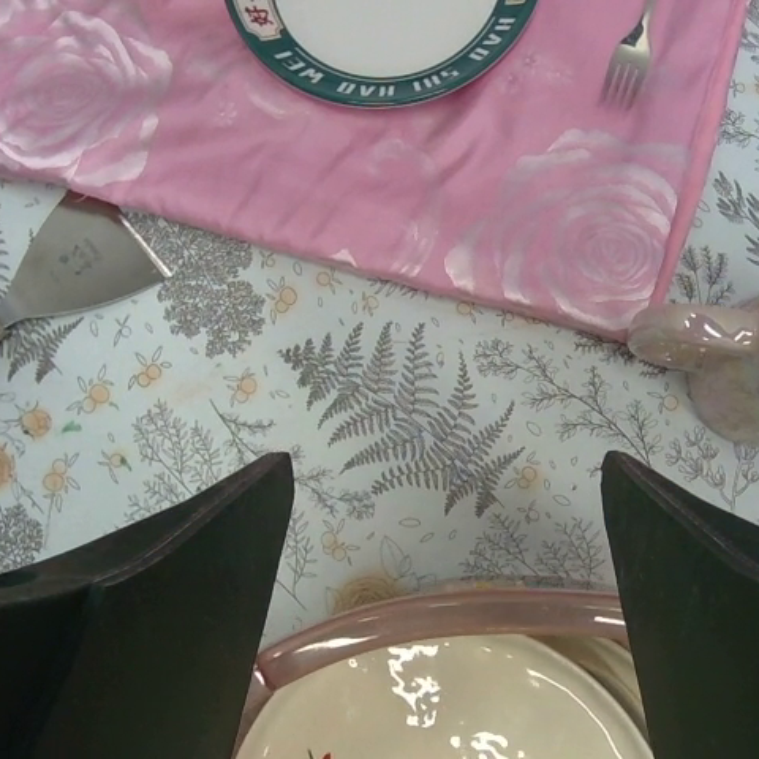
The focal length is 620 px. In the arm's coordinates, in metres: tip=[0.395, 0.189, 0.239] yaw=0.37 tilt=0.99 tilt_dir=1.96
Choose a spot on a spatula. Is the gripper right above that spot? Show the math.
Spatula: pixel (87, 260)
Going straight down, the gripper lands at: (464, 464)
Offset right in the picture ≈ -0.235 m
Offset up in the picture ≈ 0.127 m
Picture right, in the arm's axes = (cos(yaw), sin(yaw)) = (cos(0.37), sin(0.37)) = (0.932, 0.362)
Picture up, in the arm's axes = (-sin(yaw), cos(yaw)) = (-0.362, 0.932)
Move = offset right × picture right + offset up × picture up = -0.235 × (0.932, 0.362) + 0.127 × (-0.362, 0.932) = (-0.265, 0.033) m
Goal = tip + move = (0.395, 0.189) + (-0.265, 0.033) = (0.130, 0.222) m
Distance to move = √((-0.265)² + 0.033²) = 0.267 m
Lined up (within 0.02 m)? 0.267 ≥ 0.02, so no
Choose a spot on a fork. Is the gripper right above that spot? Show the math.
Fork: pixel (631, 59)
Going straight down, the gripper lands at: (464, 464)
Offset right in the picture ≈ 0.103 m
Offset up in the picture ≈ 0.246 m
Picture right, in the arm's axes = (cos(yaw), sin(yaw)) = (cos(0.37), sin(0.37)) = (0.932, 0.362)
Picture up, in the arm's axes = (-sin(yaw), cos(yaw)) = (-0.362, 0.932)
Move = offset right × picture right + offset up × picture up = 0.103 × (0.932, 0.362) + 0.246 × (-0.362, 0.932) = (0.007, 0.267) m
Goal = tip + move = (0.395, 0.189) + (0.007, 0.267) = (0.402, 0.456) m
Distance to move = √(0.007² + 0.267²) = 0.267 m
Lined up (within 0.02 m)? 0.267 ≥ 0.02, so no
